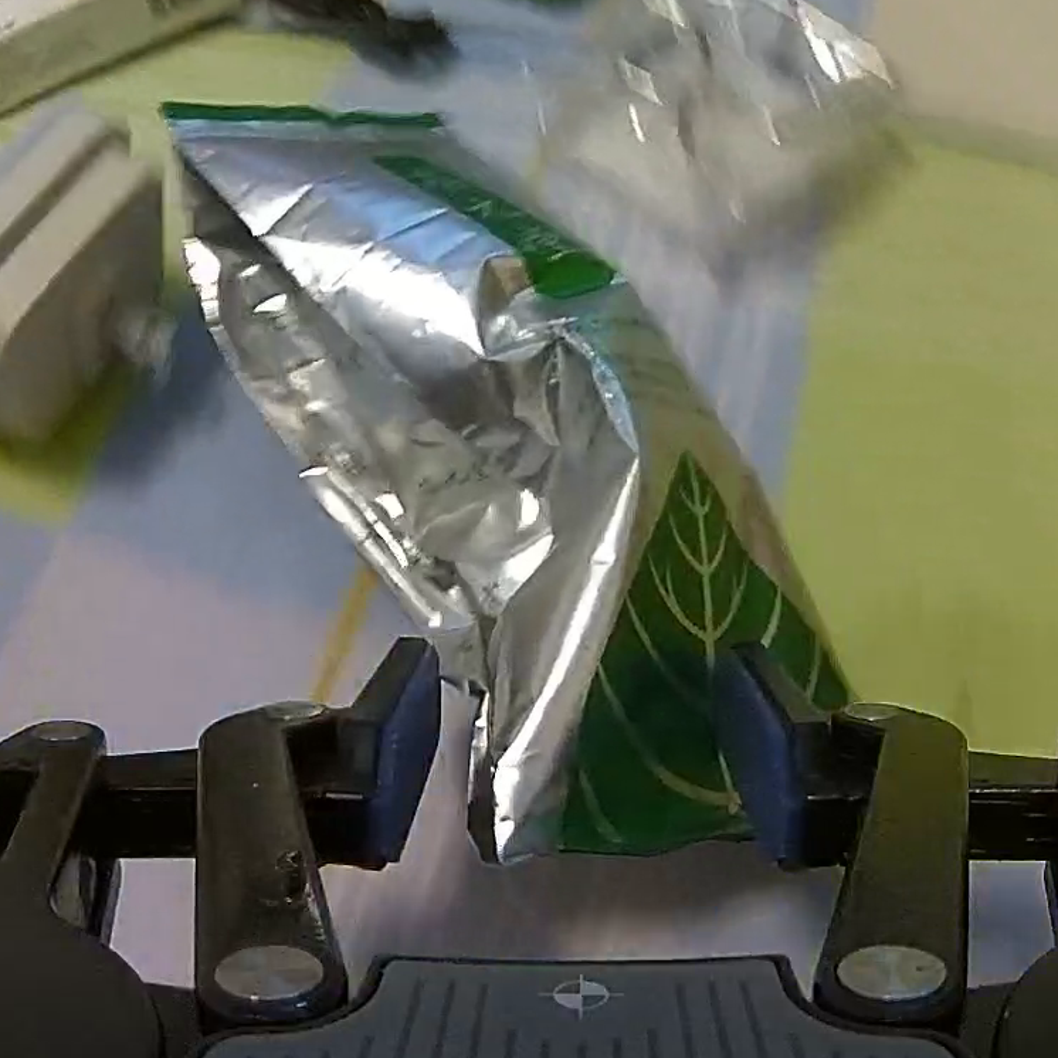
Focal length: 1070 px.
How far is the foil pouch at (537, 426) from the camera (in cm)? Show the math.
Real size ≈ 4.9 cm
Edge pixels: (342, 527), (674, 356)
Size in pixels = √((674 - 342)² + (527 - 356)²) = 373 px
Depth = focal length · real size / size in pixels = 1070 · 4.9 / 373 = 14.1 cm
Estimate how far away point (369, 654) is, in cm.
19.6
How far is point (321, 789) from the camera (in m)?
0.094
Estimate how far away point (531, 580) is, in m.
0.126
